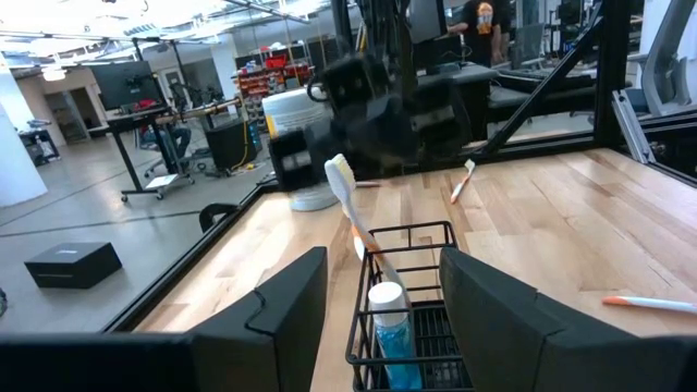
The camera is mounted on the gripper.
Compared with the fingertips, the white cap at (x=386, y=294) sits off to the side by 13 millimetres to the right.
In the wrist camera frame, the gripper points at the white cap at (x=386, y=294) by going down.
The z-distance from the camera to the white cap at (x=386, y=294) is 240 millimetres.
